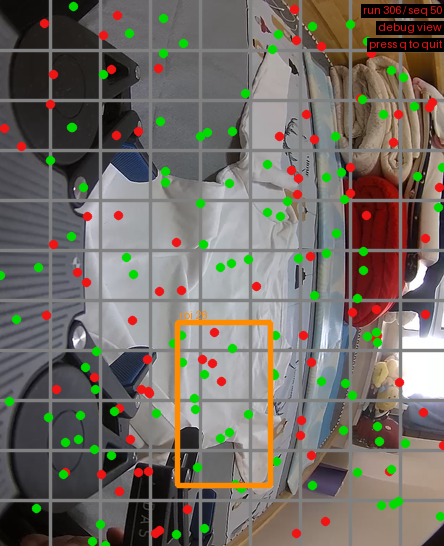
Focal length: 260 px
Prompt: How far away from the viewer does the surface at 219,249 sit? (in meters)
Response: 0.38 m.

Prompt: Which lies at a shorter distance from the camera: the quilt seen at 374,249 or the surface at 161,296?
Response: The surface at 161,296.

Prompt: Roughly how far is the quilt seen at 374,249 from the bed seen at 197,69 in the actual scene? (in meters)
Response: 0.81 m.

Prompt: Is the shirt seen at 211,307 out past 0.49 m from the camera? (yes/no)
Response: No.

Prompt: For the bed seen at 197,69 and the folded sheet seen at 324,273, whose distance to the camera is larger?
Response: The folded sheet.

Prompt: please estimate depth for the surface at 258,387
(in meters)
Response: 0.48 m.

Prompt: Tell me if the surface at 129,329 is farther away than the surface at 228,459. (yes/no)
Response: No.

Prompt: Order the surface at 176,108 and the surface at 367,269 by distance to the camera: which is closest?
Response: The surface at 176,108.

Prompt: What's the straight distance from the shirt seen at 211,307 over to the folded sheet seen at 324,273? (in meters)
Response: 0.46 m.

